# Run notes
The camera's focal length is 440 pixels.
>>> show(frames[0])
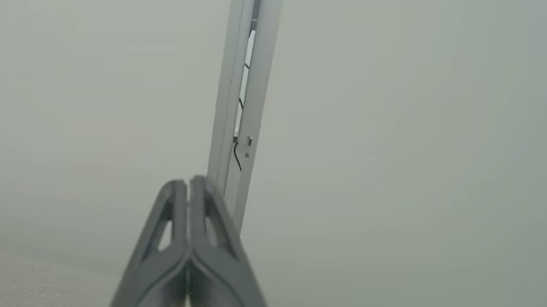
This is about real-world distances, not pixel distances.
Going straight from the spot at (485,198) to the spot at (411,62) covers 234 mm.
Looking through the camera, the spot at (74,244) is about 762 mm away.
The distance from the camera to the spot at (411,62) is 698 mm.
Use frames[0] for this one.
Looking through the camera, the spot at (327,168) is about 742 mm away.
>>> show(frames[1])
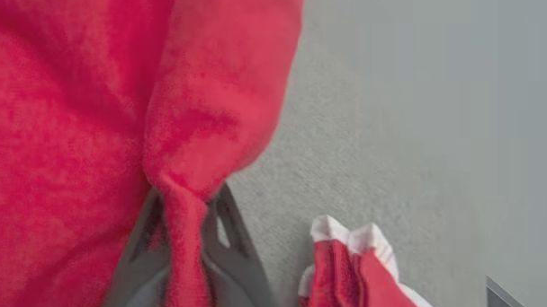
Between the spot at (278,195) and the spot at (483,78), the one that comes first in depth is the spot at (278,195).
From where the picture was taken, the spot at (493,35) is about 602 mm away.
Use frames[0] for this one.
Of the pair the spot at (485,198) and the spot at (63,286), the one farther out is the spot at (485,198).
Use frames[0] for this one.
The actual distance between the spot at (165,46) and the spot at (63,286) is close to 392 mm.
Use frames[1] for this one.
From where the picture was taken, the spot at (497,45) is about 611 mm away.
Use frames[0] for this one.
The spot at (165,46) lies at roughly 682 mm from the camera.
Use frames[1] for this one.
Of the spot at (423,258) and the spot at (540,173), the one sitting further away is the spot at (540,173).
